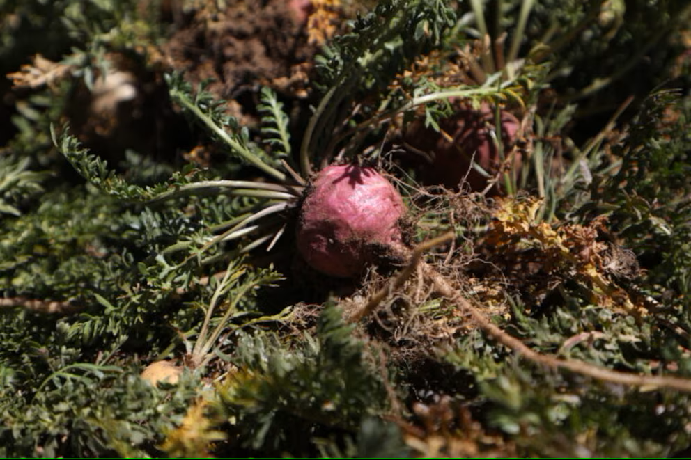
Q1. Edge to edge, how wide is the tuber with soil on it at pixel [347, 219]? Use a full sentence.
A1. Side to side, the width of the tuber with soil on it at pixel [347, 219] is about 0.044 m.

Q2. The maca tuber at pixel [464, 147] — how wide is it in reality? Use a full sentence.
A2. In reality, the maca tuber at pixel [464, 147] is 0.052 m wide.

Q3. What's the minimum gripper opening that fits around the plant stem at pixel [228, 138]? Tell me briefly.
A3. The plant stem at pixel [228, 138] is roughly 0.004 m across.

